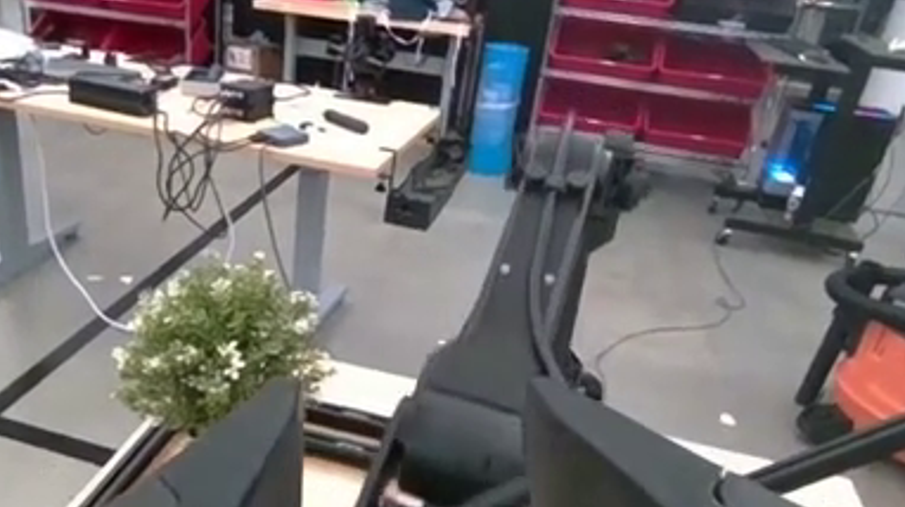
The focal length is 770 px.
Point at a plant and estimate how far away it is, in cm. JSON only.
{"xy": [223, 337], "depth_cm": 67.7}
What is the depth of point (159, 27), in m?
5.11
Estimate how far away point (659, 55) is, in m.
4.47
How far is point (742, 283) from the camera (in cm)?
354.6
